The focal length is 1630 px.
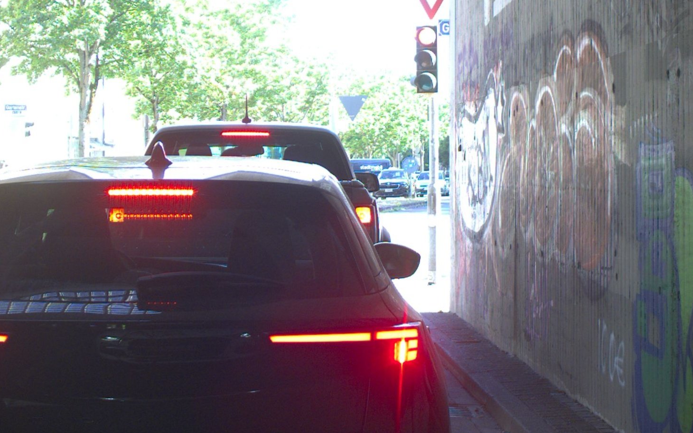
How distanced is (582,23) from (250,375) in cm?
601

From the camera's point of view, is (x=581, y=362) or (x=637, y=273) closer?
(x=637, y=273)

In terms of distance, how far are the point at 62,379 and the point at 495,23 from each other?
9.83m

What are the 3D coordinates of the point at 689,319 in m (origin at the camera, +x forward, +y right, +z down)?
(7.39, 1.55, 0.46)

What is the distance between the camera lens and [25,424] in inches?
169

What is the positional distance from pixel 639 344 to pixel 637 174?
865 mm

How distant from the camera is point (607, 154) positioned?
9198 mm

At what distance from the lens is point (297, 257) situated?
14.8 ft

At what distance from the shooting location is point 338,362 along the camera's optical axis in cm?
436

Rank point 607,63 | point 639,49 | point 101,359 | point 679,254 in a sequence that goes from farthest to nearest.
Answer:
point 607,63 → point 639,49 → point 679,254 → point 101,359

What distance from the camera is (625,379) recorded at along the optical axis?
8709mm

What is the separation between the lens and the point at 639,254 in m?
8.37

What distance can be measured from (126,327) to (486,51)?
10.4 m

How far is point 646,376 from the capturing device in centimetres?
825

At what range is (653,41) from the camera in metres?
8.00

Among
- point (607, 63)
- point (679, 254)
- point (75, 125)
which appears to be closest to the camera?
point (679, 254)

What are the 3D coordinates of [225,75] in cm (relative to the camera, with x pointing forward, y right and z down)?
(6658, -496, -576)

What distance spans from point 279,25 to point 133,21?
19.8 m

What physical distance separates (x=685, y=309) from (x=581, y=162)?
2.62 meters

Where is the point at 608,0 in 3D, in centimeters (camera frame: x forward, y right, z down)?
(911, 146, -120)

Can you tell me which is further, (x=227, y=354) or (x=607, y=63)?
(x=607, y=63)

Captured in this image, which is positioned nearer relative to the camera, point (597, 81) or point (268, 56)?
point (597, 81)

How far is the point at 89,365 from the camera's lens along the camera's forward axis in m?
4.30
